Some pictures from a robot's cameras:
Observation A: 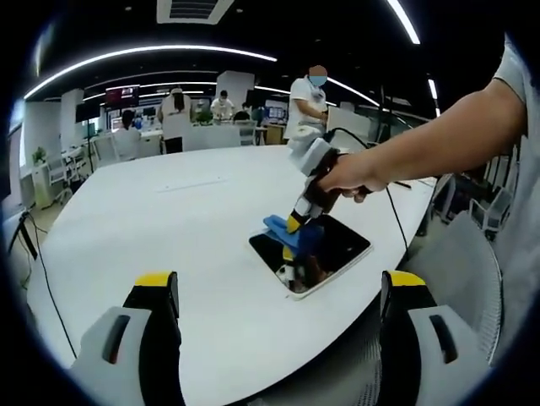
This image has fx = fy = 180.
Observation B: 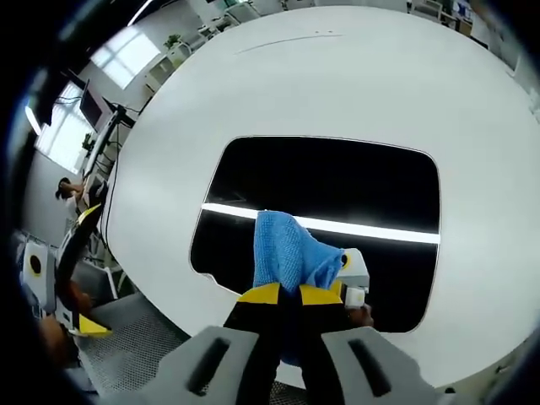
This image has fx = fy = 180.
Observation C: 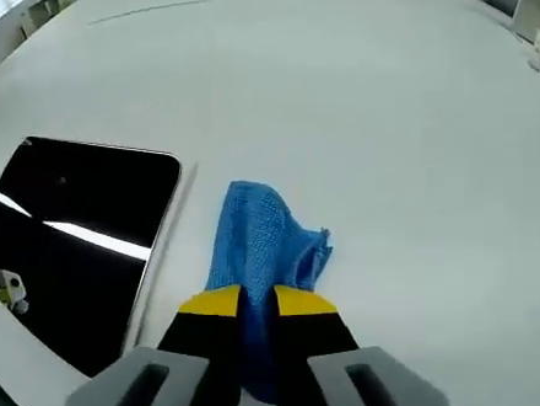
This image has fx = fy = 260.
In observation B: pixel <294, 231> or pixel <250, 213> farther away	Pixel <250, 213>
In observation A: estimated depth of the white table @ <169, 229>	14.5 inches
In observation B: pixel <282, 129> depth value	7.4 inches
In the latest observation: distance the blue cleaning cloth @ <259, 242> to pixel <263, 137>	3.6 inches
